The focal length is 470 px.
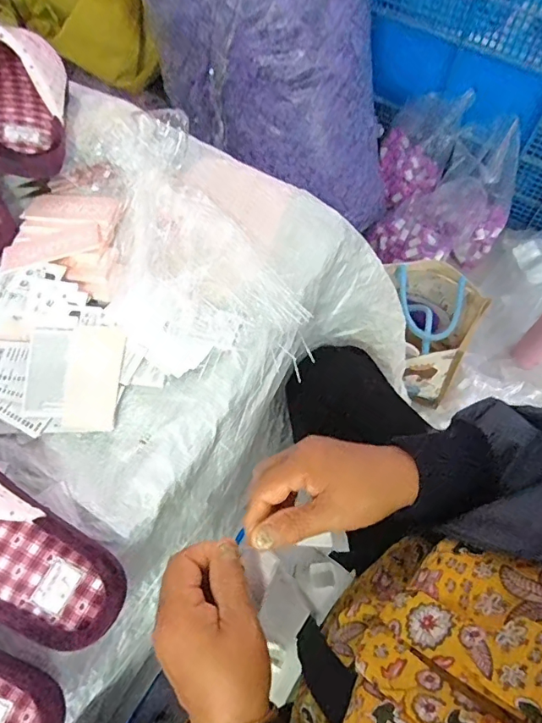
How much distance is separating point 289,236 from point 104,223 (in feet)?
0.610

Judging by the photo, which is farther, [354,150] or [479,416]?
[354,150]

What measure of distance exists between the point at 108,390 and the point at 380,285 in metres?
0.337

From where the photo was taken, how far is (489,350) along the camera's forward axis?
98.4cm

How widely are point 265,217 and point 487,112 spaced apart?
733mm

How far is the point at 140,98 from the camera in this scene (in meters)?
1.076

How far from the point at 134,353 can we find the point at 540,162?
0.969 m

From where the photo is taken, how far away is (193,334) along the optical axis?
429 millimetres

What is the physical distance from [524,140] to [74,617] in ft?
3.634

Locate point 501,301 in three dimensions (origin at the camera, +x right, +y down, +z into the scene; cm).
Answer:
(50.1, -12.6, 102.2)

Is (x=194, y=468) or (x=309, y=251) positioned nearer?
(x=194, y=468)

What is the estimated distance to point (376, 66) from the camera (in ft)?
3.218

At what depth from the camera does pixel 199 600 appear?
30.3 cm

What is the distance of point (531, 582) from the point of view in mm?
217

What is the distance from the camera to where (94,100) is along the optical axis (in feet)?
1.975

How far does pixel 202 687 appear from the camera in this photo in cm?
27.8

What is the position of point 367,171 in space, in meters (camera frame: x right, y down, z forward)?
(0.201, -0.389, 1.008)

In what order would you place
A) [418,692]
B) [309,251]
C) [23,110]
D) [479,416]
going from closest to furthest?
[418,692]
[479,416]
[309,251]
[23,110]

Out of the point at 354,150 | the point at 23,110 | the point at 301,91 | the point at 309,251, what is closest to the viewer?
the point at 309,251

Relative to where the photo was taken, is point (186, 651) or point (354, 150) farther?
point (354, 150)

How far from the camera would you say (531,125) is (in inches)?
37.59

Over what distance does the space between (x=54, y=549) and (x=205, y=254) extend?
0.279m

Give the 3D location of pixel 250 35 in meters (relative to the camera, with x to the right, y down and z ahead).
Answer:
(-0.032, -0.532, 0.828)
